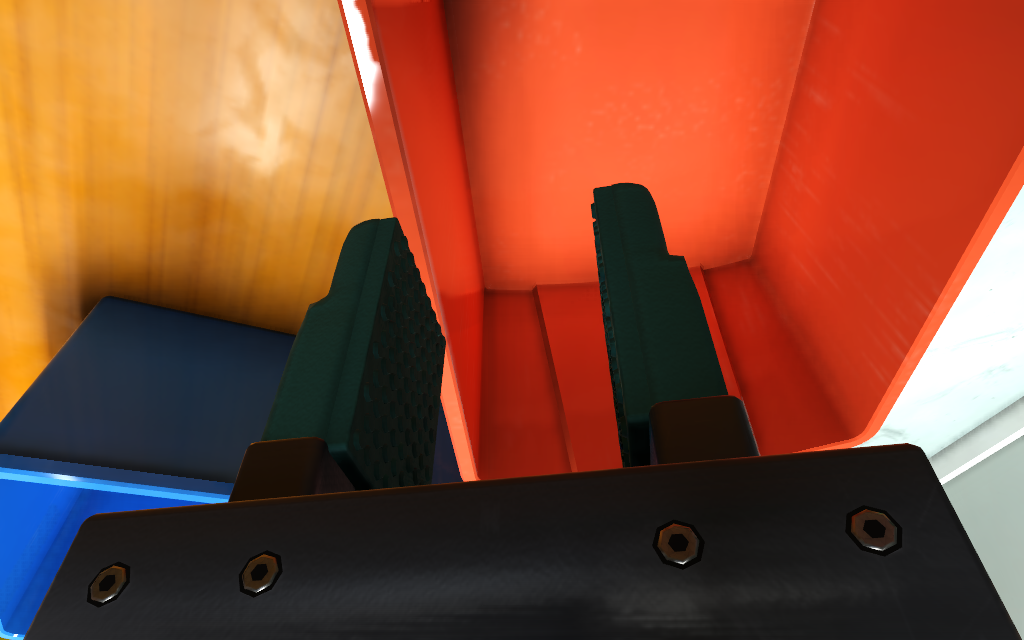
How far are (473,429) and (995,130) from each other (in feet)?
0.787

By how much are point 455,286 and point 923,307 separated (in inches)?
7.78

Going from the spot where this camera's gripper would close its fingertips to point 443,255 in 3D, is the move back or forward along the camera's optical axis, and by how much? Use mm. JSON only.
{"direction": "forward", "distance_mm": 116}

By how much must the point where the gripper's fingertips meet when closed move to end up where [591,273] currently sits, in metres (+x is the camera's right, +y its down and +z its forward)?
(0.052, -0.020, 0.271)

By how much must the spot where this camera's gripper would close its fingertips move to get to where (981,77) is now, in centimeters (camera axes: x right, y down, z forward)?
(16.1, -7.4, 8.3)

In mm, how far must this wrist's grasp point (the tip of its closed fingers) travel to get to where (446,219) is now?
135

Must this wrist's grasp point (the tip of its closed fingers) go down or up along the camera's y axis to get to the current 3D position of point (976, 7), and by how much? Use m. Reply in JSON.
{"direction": "up", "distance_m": 0.096}

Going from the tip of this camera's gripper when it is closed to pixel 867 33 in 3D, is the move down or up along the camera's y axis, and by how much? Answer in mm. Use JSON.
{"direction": "up", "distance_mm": 112}

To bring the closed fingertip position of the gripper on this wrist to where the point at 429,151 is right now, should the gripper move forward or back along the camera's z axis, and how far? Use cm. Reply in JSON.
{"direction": "forward", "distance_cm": 9.7}

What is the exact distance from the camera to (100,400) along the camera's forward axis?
0.327m

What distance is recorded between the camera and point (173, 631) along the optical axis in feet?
0.207

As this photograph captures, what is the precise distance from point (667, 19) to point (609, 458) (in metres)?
0.219

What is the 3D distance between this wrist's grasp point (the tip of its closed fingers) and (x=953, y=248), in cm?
20.2

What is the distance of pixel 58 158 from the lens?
0.318 m

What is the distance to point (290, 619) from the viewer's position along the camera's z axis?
62mm

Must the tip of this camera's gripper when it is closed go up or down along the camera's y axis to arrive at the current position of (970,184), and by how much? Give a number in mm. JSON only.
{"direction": "up", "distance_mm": 40}

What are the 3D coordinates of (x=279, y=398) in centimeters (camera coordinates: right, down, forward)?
(-3.4, 1.2, 9.2)

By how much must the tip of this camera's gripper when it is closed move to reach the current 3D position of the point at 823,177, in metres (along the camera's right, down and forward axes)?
(0.156, -0.062, 0.182)

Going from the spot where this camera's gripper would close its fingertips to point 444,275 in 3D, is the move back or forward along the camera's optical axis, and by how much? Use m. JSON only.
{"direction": "forward", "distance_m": 0.115}

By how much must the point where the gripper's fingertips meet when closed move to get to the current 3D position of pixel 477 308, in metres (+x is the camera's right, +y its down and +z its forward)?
(-0.020, 0.003, 0.227)
